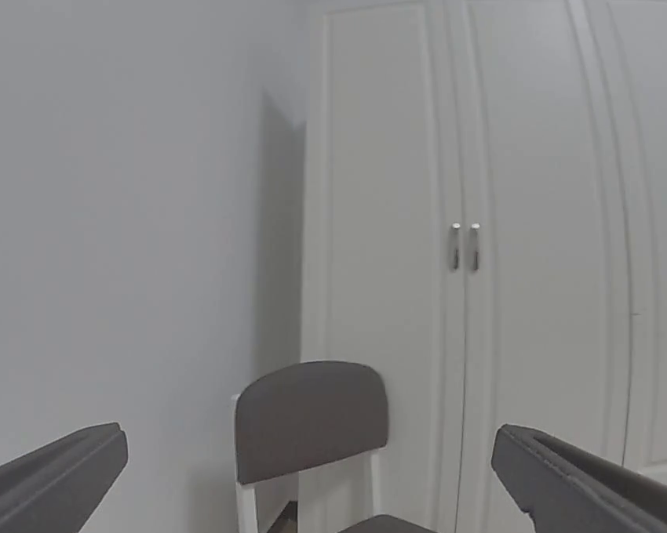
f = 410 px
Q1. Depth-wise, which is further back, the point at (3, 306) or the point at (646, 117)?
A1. The point at (646, 117).

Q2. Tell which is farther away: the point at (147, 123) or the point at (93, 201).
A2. The point at (147, 123).

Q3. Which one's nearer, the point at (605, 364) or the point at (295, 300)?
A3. The point at (605, 364).

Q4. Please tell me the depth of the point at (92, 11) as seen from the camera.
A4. 56.4 cm.

